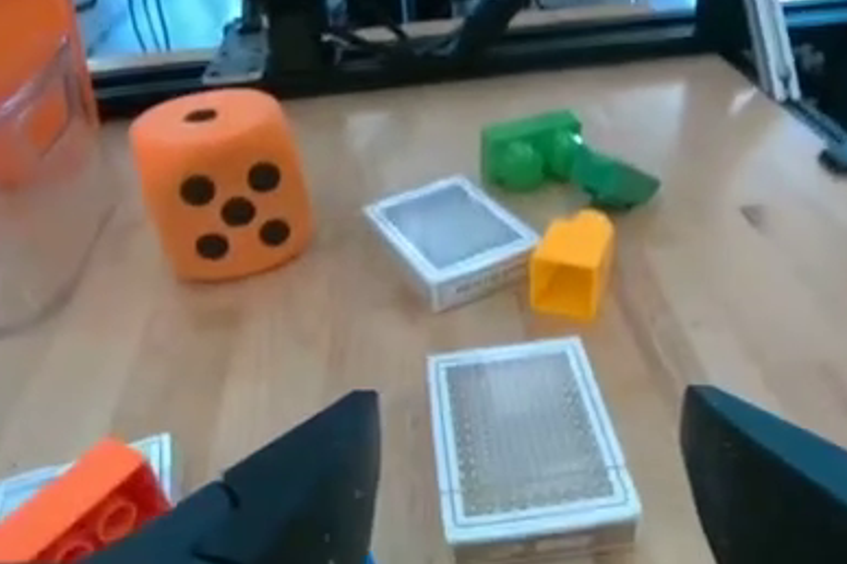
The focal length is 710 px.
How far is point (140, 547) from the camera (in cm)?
6.1
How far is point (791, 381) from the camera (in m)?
0.296
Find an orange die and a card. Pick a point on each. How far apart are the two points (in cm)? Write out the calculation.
Orange die: at (219, 182), depth ≈ 35.1 cm
Card: at (522, 442), depth ≈ 25.6 cm
Offset across the image ≈ 17.9 cm
Depth offset = 35.1 − 25.6 = 9.5 cm
Total distance = √(offset across the image² + depth offset²) = √(17.9² + 9.5²) = 20.3 cm
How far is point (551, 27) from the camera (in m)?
0.636
